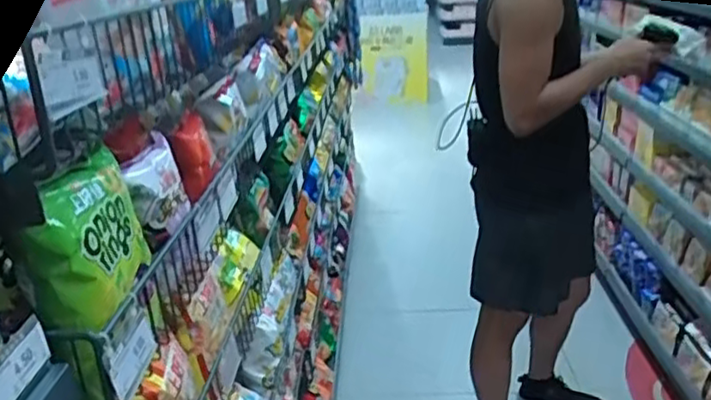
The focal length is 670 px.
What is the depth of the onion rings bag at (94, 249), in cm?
61.9
